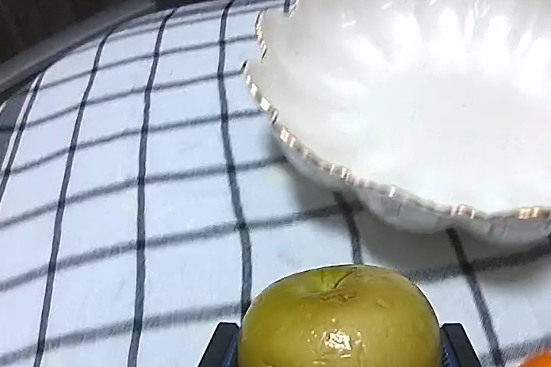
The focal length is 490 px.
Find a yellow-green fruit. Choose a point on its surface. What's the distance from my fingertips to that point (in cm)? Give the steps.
Where the fingertips would meet: pixel (335, 339), depth ~ 13.1 cm
Yellow-green fruit: pixel (337, 346), depth ~ 9.3 cm
Ahead = object depth - fingertip depth = 9.3 - 13.1 = -3.8 cm
Right of the fingertips ~ 0.0 cm
Down from the fingertips ~ -0.8 cm
Total distance = sqrt(ahead**2 + right**2 + down**2) = sqrt((-3.8)**2 + 0.0**2 + (-0.8)**2) = 3.9 cm
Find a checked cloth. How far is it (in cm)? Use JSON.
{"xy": [135, 200], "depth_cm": 30.2}
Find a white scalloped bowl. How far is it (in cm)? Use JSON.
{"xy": [447, 93], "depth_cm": 35.2}
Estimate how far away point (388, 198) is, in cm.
21.1
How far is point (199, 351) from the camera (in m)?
0.24
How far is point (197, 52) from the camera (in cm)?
40.9
